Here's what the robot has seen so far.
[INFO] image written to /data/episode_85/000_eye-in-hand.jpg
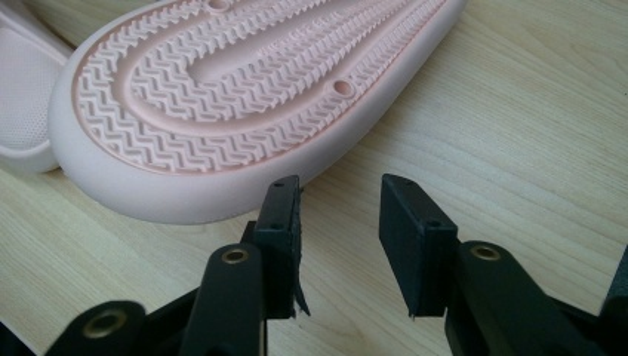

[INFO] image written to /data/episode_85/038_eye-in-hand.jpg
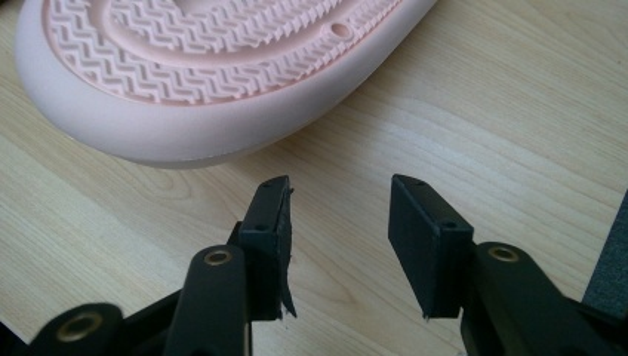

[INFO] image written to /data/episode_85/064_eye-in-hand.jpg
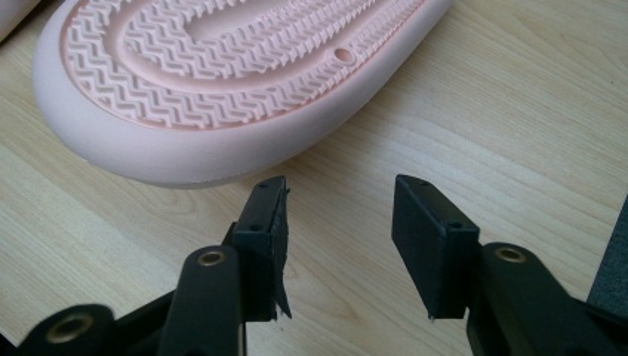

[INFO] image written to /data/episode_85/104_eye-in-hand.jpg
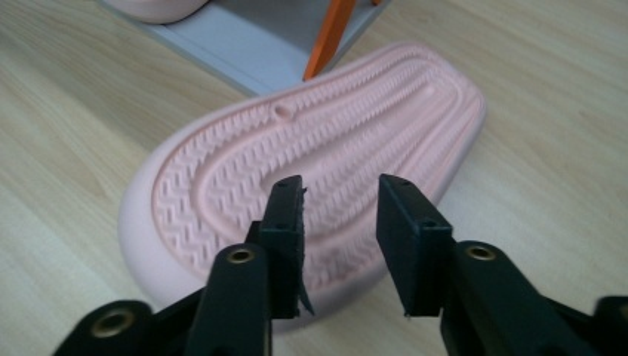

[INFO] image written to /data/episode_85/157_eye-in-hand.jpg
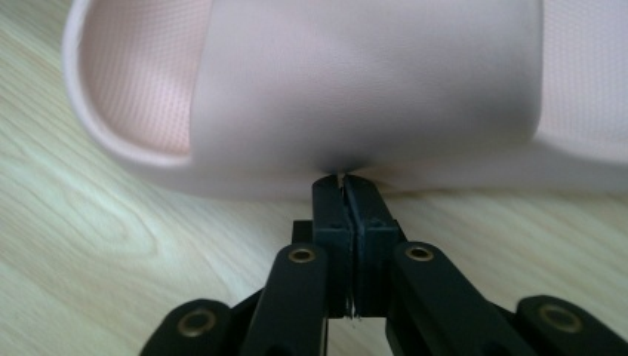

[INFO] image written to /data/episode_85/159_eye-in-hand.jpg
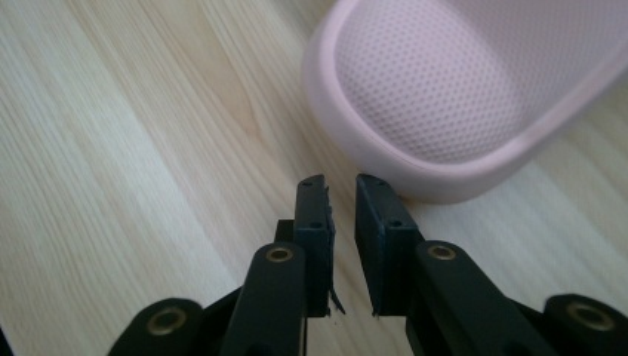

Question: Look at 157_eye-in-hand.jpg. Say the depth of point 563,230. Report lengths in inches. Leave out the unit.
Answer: 5.3

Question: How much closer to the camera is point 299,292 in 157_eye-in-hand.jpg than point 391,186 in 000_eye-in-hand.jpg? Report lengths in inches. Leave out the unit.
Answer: 1.5

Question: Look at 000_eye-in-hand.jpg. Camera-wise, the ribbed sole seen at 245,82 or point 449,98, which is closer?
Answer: ribbed sole seen at 245,82

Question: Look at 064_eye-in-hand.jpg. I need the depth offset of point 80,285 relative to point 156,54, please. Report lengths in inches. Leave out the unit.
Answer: 3.2

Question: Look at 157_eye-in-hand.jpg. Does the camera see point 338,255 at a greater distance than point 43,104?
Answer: no

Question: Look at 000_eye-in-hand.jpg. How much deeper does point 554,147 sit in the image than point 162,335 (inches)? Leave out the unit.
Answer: 5.5

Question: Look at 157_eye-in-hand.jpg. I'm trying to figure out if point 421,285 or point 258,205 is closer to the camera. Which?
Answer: point 421,285

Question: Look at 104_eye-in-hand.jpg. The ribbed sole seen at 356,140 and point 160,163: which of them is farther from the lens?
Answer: ribbed sole seen at 356,140

